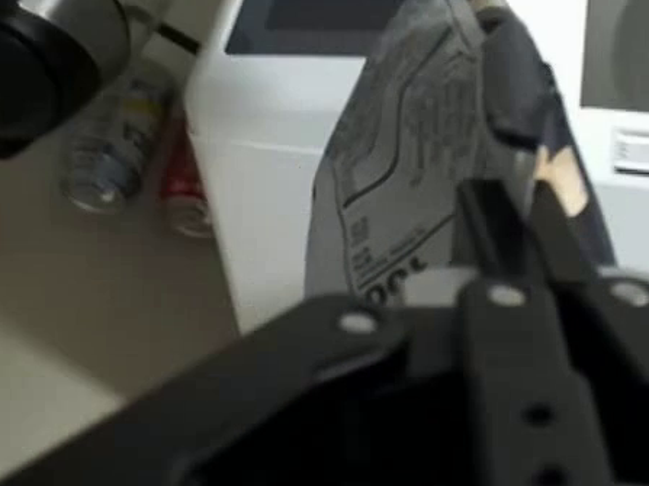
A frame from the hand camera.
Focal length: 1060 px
Operator: Quick one: the surface at x=102, y=321 or the surface at x=446, y=12, which is farther out from the camera?
Robot: The surface at x=102, y=321 is further.
Operator: Quick one: the surface at x=214, y=258 or the surface at x=368, y=235, which is farther out from the camera?
Robot: The surface at x=214, y=258 is further.
Operator: Quick one: the surface at x=79, y=3 or the surface at x=404, y=388, which is farther out from the camera?
Robot: The surface at x=79, y=3 is further.
Operator: What distance separates the surface at x=530, y=433 from the camera, in cm?
Robot: The camera is 9.7 cm from the surface at x=530, y=433.
Operator: how far apart the surface at x=214, y=258 and the surface at x=530, y=433
(Unit: cm)
Robot: Roughly 70.1 cm.
